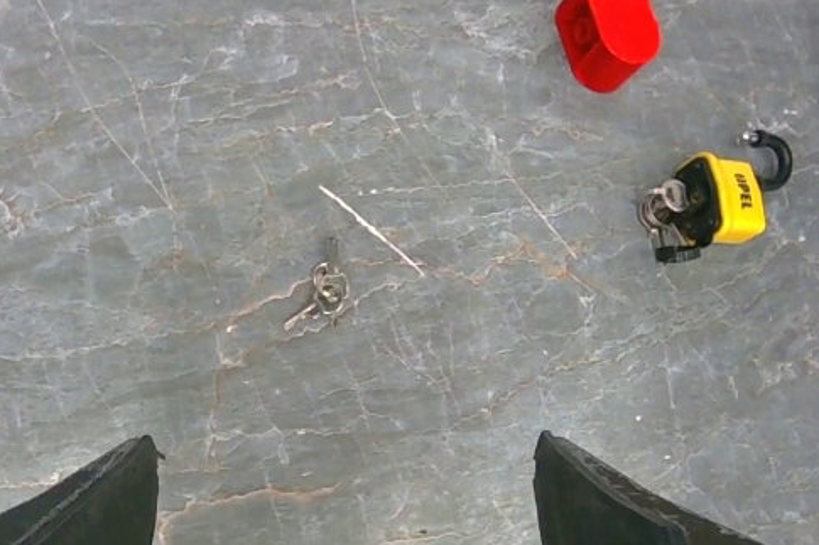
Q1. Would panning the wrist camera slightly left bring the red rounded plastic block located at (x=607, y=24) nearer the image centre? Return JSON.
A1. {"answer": "no"}

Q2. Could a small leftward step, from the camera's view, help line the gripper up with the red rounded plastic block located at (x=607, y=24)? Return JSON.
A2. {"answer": "no"}

